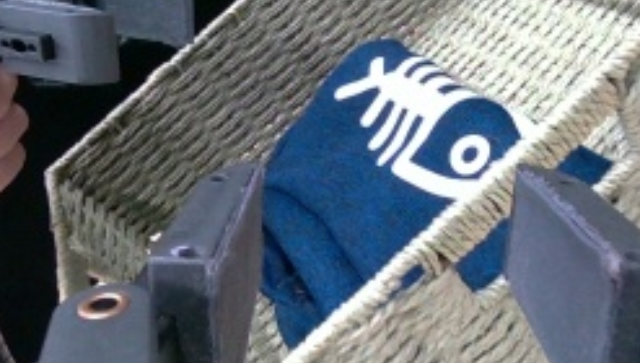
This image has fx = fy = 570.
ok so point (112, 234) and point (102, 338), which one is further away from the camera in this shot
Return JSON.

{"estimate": "point (112, 234)"}

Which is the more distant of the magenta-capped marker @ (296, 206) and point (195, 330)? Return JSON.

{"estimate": null}

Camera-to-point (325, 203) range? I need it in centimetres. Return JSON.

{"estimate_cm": 31.5}

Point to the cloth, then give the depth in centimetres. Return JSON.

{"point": [366, 164], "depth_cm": 32.0}

